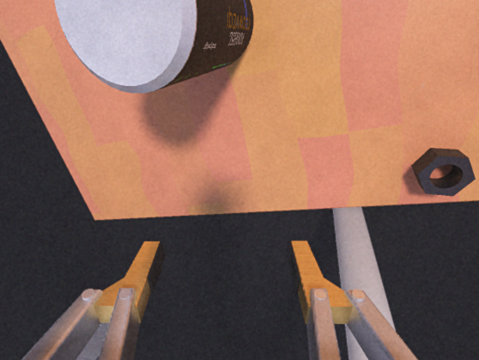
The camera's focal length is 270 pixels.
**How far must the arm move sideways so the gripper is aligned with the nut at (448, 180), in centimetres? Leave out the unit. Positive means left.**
-17.2

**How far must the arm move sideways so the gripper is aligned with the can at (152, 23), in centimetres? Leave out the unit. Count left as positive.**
2.8

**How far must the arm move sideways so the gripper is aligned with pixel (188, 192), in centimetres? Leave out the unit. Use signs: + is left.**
4.6

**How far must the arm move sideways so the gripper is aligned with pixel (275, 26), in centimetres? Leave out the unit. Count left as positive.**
-3.4

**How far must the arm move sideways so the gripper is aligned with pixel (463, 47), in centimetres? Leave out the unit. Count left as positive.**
-15.6

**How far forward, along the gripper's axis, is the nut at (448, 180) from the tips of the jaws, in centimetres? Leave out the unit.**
8.0

